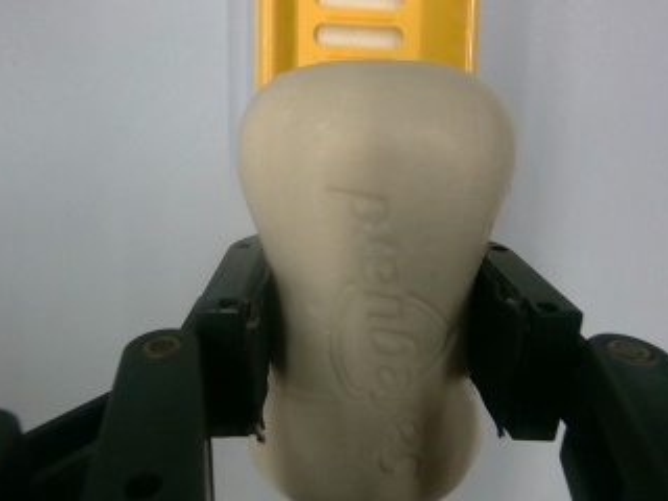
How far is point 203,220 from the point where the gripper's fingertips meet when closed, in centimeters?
13.3

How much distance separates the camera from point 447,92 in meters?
0.07

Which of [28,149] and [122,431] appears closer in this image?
[122,431]

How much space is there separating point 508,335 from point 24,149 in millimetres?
226

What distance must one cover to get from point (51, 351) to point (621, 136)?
0.32 metres

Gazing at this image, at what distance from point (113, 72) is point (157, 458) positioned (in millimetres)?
210

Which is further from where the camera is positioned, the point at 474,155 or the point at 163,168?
the point at 163,168

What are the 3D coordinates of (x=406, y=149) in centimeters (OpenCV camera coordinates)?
(1.0, -1.4, 6.5)

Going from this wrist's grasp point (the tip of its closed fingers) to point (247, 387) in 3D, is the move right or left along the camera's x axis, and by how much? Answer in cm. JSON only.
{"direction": "left", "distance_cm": 1.9}

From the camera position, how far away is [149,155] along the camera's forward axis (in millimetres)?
215

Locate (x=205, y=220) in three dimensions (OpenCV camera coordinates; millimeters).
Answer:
(-64, -15, 223)

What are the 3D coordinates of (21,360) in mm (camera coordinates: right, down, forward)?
(-155, 55, 220)

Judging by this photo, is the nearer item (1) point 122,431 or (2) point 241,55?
(1) point 122,431

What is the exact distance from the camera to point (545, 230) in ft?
0.82

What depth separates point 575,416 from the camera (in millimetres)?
71

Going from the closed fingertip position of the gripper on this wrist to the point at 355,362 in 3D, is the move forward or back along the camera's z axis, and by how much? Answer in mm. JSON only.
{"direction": "back", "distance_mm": 38}

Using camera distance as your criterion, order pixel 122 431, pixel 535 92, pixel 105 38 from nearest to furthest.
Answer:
pixel 122 431
pixel 105 38
pixel 535 92

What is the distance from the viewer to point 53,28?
0.20m

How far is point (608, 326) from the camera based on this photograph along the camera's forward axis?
265 millimetres

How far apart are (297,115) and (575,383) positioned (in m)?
0.06

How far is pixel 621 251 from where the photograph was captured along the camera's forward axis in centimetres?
25.9

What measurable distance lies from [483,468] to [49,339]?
0.25 metres

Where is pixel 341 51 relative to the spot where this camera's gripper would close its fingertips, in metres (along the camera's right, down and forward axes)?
(-0.002, -0.099, 0.098)

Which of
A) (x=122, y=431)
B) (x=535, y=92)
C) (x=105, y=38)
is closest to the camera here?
(x=122, y=431)

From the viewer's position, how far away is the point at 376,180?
0.214ft

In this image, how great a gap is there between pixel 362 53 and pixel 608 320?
0.20m

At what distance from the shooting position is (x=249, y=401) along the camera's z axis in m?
0.07
